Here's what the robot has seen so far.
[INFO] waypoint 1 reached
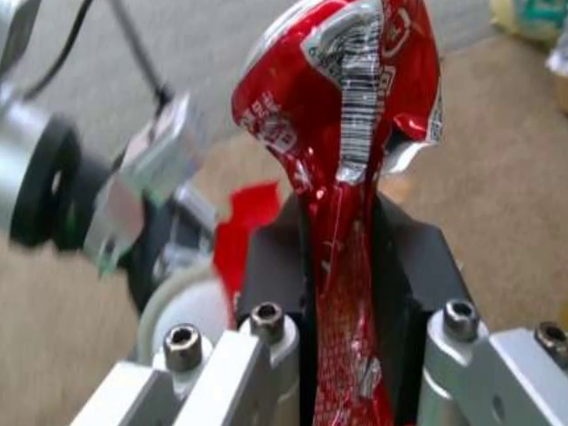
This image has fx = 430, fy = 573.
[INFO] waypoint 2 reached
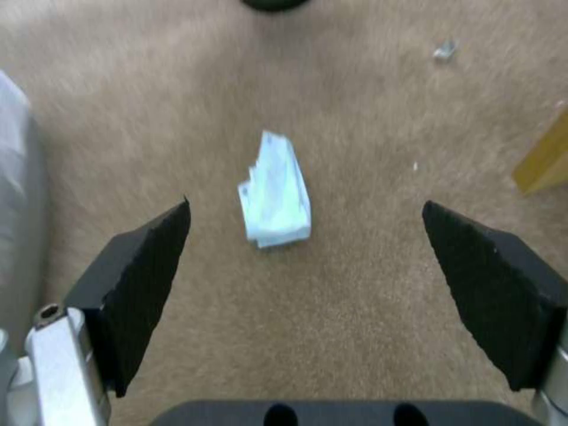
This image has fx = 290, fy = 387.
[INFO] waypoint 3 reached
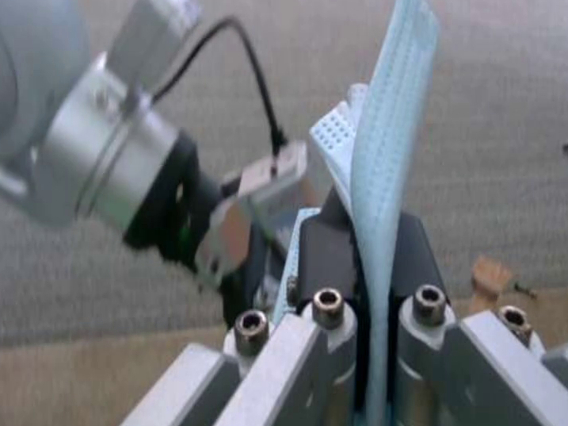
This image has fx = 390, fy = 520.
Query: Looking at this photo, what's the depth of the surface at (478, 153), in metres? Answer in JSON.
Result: {"result_m": 0.993}
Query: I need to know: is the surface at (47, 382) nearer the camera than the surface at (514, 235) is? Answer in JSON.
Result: {"result": true}
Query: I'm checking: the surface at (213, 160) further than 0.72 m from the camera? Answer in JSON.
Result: {"result": true}
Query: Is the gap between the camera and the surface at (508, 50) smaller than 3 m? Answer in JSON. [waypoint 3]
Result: {"result": true}
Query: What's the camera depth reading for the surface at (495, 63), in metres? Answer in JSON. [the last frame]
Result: {"result_m": 1.364}
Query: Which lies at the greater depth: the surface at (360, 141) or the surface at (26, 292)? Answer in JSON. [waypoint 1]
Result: {"result": "surface at (26, 292)"}
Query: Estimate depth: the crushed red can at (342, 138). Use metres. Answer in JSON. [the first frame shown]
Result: {"result_m": 0.116}
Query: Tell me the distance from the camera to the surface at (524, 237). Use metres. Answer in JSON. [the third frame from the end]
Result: {"result_m": 0.638}
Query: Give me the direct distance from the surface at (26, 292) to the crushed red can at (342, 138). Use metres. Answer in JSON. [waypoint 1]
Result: {"result_m": 0.770}
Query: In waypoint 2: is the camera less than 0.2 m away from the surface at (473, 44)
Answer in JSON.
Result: {"result": false}
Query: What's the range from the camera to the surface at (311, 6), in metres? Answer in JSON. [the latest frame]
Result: {"result_m": 1.652}
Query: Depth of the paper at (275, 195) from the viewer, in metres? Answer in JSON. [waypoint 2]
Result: {"result_m": 0.296}
